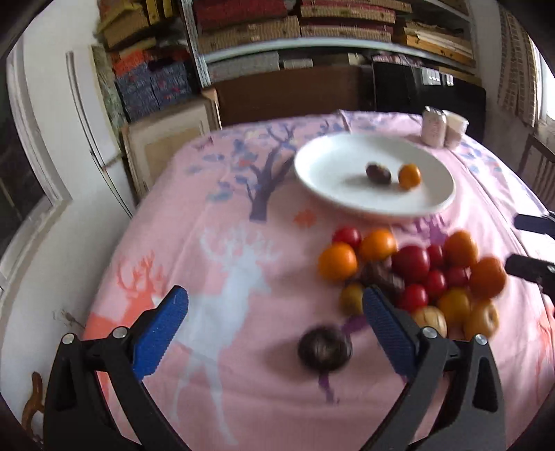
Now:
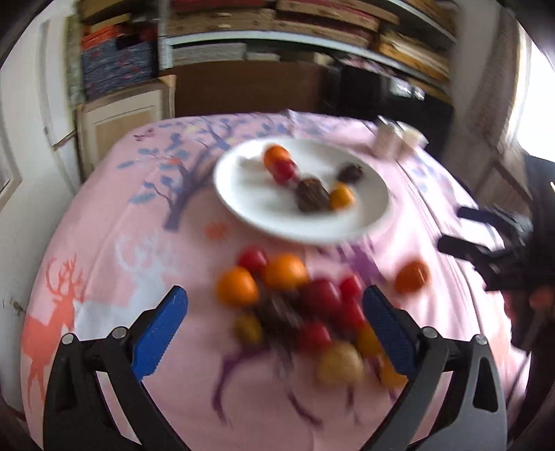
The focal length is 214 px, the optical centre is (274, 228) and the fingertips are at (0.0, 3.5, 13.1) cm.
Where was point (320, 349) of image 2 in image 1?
[417, 309]
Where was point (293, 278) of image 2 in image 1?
[387, 248]
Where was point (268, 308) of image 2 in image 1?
[374, 274]
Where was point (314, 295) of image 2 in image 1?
[407, 261]
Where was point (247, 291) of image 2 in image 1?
[351, 263]
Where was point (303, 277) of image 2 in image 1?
[393, 248]
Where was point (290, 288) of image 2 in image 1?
[387, 257]
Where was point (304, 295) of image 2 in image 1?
[398, 262]
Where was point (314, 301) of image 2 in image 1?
[407, 267]
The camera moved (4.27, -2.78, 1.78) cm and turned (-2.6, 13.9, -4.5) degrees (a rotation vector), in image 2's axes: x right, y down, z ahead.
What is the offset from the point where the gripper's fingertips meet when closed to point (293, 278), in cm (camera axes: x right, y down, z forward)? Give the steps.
In image 1: (387, 248)
Lens distortion: noticeable, but triangulation still works here
Without the rotation = (387, 248) rotated by (2.6, -13.9, 4.5) degrees = (326, 243)
Parallax in y = 243 - 278 = -35 px
Pixels from centre = 243 - 228 = 15 px
Depth = (focal length × move down - pixels from centre × move ahead) / parallax = (214 × (-2.78) - 15 × 1.78) / (-35) = (-594.92 - 26.7) / (-35) = -621.62 / (-35) = 17.8 cm
Right of the camera = (x - centre x) × depth / focal length = (293 - 274) × 17.8 / 214 = 1.6 cm
Down from the camera = (y - centre y) × depth / focal length = (278 - 228) × 17.8 / 214 = 4.2 cm
Offset = (right, down, depth) - fingertips = (1.6, 4.2, 17.8) - (0.0, 3.5, 13.1) = (1.6, 0.7, 4.7) cm
Between the fingers? no
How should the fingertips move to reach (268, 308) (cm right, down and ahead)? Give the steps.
In image 1: (374, 274)
Lens distortion: too large to triangulate
Depth ≈ 15.9 cm
Right of the camera ≈ -0.5 cm
Down from the camera ≈ 6.2 cm
Offset = (right, down, depth) - fingertips = (-0.5, 6.2, 15.9) - (0.0, 3.5, 13.1) = (-0.5, 2.7, 2.8) cm
Between the fingers? no
